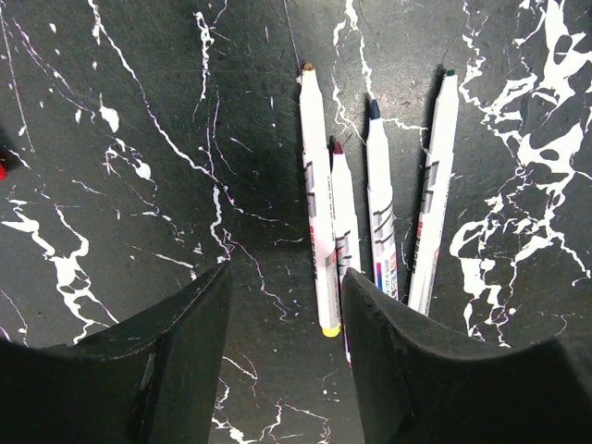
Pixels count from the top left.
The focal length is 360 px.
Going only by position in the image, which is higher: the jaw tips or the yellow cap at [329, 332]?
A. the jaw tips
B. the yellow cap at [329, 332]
A.
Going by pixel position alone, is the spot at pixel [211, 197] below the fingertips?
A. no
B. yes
A.
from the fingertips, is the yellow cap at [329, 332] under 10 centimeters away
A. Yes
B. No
A.
